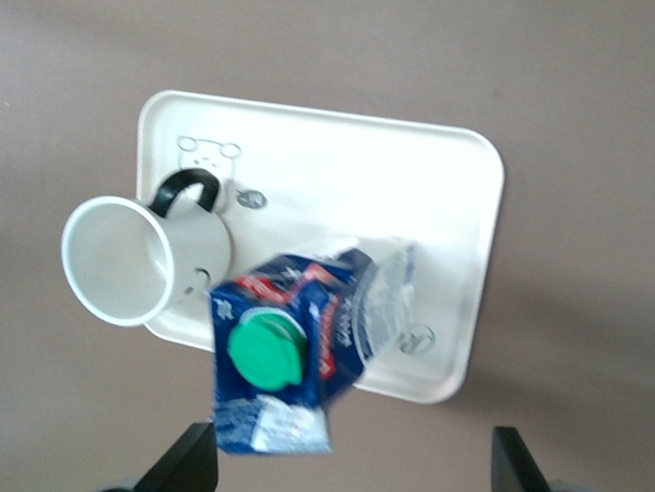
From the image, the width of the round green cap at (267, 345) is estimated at 35 mm.
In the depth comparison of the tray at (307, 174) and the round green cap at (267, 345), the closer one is the round green cap.
